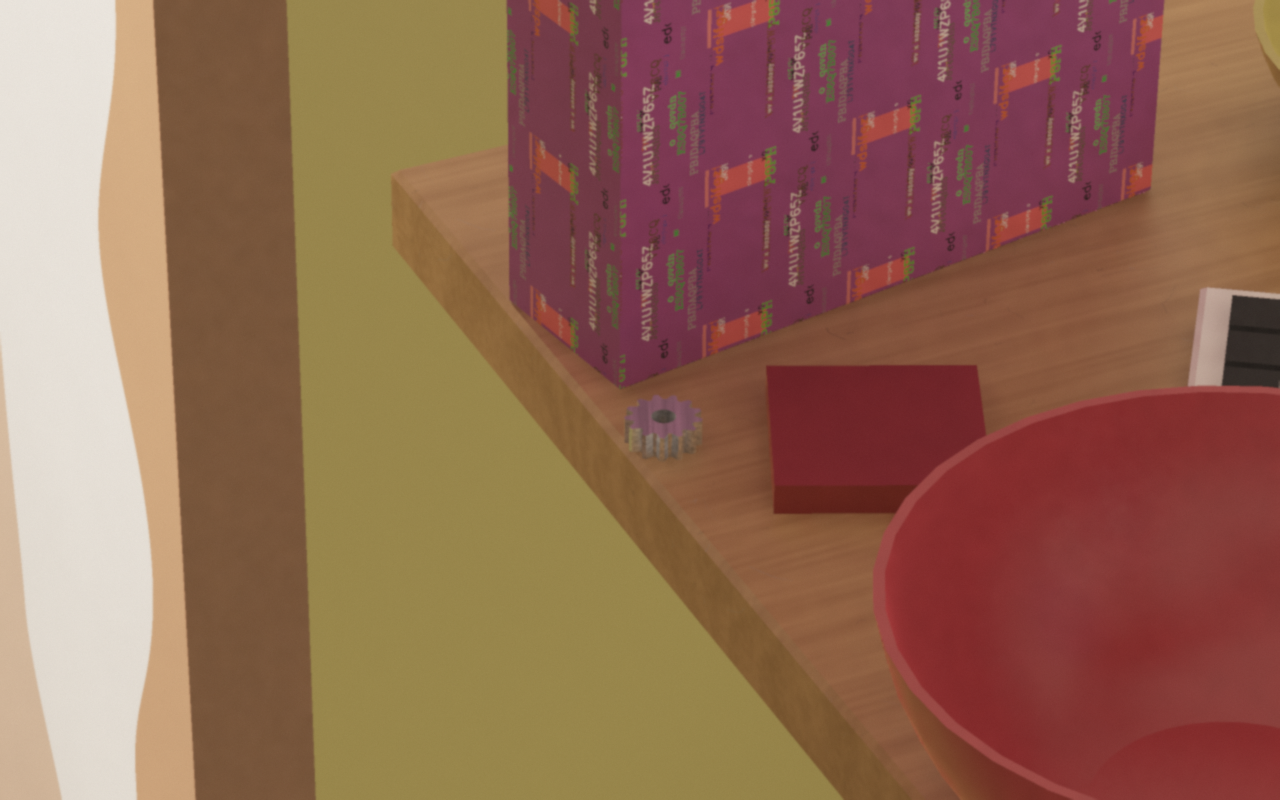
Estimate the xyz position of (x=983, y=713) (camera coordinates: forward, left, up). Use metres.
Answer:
(1.291, -0.087, -0.080)

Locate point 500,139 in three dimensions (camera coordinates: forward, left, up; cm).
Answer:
(298.2, 8.2, 15.3)

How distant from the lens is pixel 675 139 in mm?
1418

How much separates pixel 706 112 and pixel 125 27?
701 millimetres

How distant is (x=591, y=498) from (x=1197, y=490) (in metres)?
1.355

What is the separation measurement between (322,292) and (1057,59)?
1.382m

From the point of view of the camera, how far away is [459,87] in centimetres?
303.3

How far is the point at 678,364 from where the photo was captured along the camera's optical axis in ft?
4.792

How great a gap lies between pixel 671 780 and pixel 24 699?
5.285 ft

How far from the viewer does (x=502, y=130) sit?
2991 mm

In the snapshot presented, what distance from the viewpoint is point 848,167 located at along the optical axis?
146.3cm

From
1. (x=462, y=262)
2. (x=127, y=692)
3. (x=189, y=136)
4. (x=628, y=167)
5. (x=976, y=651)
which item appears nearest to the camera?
(x=189, y=136)

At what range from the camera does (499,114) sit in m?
3.007

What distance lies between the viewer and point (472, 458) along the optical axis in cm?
270.6

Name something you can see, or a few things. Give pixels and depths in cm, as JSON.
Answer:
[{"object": "gear", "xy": [663, 428], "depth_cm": 142.2}]

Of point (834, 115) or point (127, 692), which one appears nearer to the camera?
point (127, 692)

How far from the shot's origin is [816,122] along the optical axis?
1.447 metres

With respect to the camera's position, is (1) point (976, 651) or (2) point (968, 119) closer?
(1) point (976, 651)
